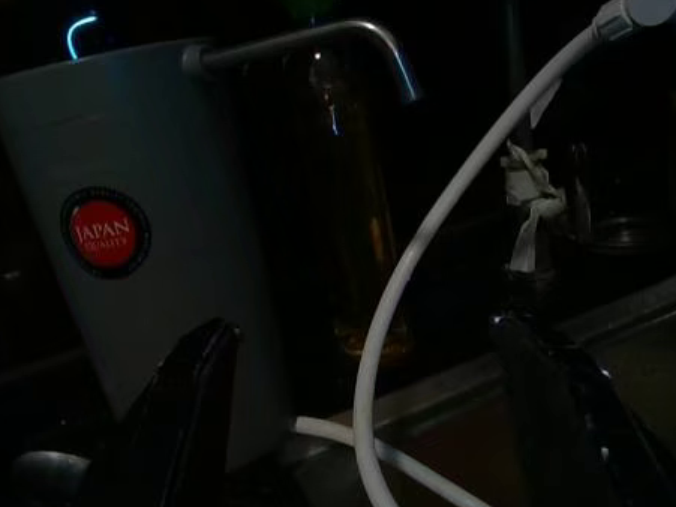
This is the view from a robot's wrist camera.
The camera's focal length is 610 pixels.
Prompt: Where along the depth axis is the grey canister at (149, 243), counting from the camera?
Response: 11.7 inches

Prompt: Depth-wise, the point at (661, 287) or the point at (388, 263): which comes first?
Response: The point at (388, 263)

Prompt: Depth to the point at (583, 201), please.
Response: 17.7 inches

